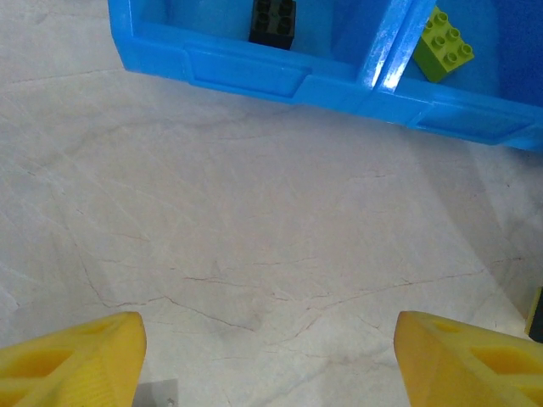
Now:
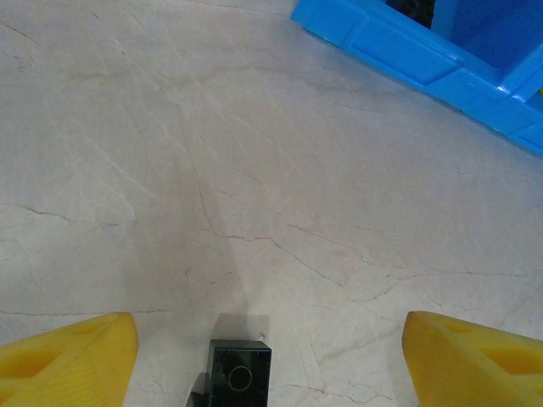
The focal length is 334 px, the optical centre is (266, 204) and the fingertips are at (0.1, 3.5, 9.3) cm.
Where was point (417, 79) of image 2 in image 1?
[281, 94]
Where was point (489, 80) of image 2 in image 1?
[344, 79]
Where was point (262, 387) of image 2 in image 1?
out of view
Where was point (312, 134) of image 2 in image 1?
[198, 177]
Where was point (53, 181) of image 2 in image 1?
out of view
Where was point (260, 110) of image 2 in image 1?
[137, 167]
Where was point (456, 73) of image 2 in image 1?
[308, 80]
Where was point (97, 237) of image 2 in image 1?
out of view
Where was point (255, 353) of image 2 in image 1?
out of view
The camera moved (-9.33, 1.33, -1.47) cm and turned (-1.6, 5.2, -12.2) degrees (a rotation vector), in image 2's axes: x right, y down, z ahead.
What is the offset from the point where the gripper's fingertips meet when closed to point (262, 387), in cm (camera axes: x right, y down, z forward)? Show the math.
Match in image 1: out of view, so can't triangulate
Depth ≈ 17.9 cm
Right of the camera = (x - centre x) * depth / focal length = (262 - 266) * 17.9 / 334 = -0.2 cm
Down from the camera = (y - centre y) * depth / focal length = (387 - 204) * 17.9 / 334 = 9.8 cm
From the fingertips = (right, down, depth) - fingertips = (-0.2, 9.8, 17.9) - (0.1, 3.5, 9.3) = (-0.3, 6.3, 8.6) cm
Between the fingers? no
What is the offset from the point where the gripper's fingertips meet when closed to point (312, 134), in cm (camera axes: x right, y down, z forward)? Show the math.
Match in image 1: (198, 177)
Lens distortion: small
Without the rotation = (198, 177) rotated by (1.6, -5.2, 12.2) degrees = (174, 150)
Disparity in x = 174 - 312 = -138 px
Pixels from centre = 174 - 266 = -92 px
Depth = (focal length * move right - pixels from centre * move ahead) / disparity = (334 * (-9.33) - (-92) * (-1.47)) / (-138) = (-3116.22 - 135.24) / (-138) = -3251.46 / (-138) = 23.6 cm
Right of the camera = (x - centre x) * depth / focal length = (312 - 266) * 23.6 / 334 = 3.3 cm
Down from the camera = (y - centre y) * depth / focal length = (134 - 204) * 23.6 / 334 = -4.9 cm
From the fingertips = (right, down, depth) - fingertips = (3.3, -4.9, 23.6) - (0.1, 3.5, 9.3) = (3.2, -8.4, 14.3) cm
Between the fingers? no
